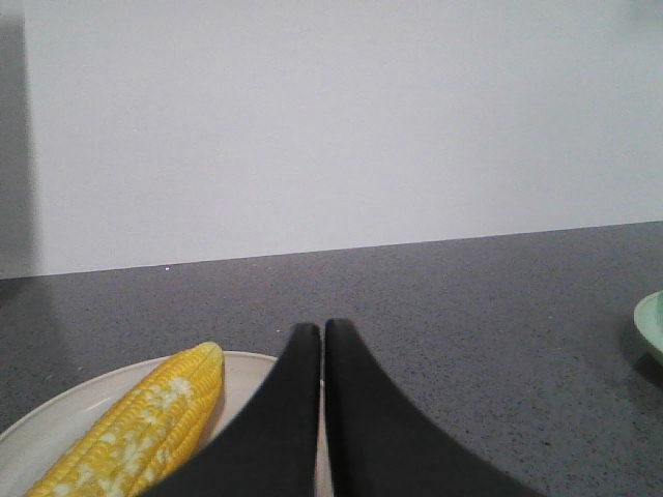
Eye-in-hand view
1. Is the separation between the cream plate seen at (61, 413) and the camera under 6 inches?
no
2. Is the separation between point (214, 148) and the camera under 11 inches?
no
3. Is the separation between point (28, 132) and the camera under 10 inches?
no
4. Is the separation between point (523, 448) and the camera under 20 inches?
yes
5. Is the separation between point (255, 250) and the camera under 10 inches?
no
